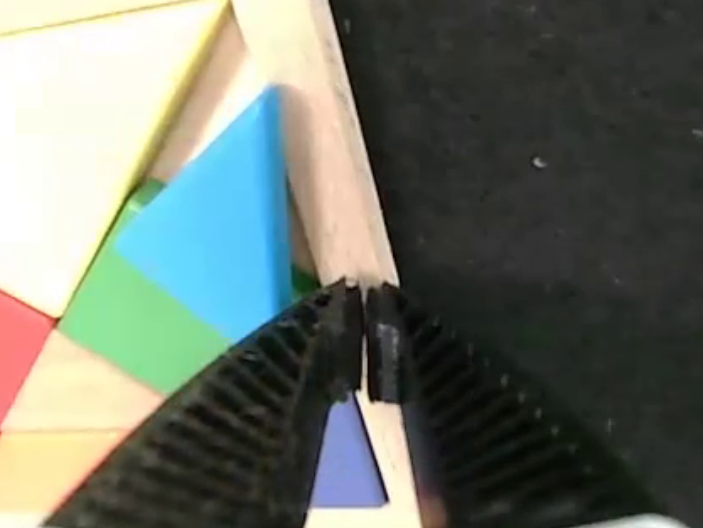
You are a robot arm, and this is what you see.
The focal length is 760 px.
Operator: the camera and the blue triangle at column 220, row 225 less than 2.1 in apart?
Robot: no
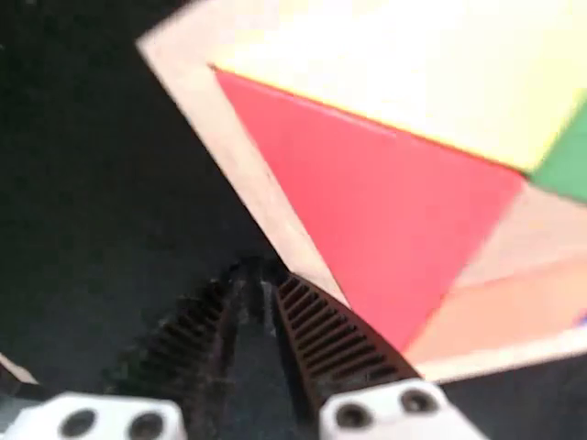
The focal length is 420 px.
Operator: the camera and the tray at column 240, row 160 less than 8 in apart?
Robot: yes
